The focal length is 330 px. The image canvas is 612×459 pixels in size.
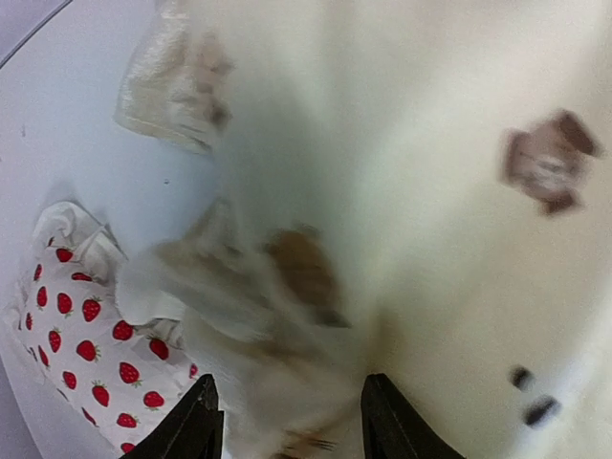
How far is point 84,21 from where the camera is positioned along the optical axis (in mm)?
310

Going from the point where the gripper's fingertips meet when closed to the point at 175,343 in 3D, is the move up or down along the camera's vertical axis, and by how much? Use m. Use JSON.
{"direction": "down", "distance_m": 0.040}

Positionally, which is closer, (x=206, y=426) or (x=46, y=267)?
(x=206, y=426)

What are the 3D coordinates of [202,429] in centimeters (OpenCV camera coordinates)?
(-2.6, 5.7, 7.5)

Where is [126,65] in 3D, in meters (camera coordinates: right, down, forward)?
(-0.179, -0.167, 0.282)

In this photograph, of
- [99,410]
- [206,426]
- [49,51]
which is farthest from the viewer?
[49,51]

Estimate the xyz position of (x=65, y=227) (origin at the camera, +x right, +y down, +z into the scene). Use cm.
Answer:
(-23.2, 0.3, 26.9)

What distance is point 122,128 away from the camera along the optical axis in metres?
0.27

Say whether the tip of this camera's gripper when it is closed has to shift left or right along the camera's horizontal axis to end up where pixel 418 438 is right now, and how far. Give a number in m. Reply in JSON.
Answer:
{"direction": "right", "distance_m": 0.027}

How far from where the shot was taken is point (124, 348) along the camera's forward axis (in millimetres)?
213

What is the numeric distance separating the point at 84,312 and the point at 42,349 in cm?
6.3

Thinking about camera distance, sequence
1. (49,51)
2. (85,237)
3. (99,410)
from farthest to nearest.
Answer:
(49,51), (85,237), (99,410)

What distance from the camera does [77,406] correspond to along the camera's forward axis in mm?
205

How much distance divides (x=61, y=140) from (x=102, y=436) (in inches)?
12.63

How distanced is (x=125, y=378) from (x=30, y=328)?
107 mm

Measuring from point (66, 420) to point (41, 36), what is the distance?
0.53 meters

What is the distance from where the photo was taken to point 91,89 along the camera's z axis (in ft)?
0.94

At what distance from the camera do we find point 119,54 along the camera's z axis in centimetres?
28.6

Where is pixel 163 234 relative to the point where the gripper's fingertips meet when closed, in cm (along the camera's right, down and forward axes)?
(-11.0, -4.4, 15.9)

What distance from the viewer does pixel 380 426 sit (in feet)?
0.25

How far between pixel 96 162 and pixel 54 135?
93 millimetres

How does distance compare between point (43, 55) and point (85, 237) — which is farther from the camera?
point (43, 55)

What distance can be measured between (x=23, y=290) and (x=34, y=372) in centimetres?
11.6

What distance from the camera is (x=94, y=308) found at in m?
0.21

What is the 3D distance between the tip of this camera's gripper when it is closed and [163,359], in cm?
17.2

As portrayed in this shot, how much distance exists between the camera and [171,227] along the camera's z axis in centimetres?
25.2

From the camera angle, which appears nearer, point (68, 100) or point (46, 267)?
point (46, 267)
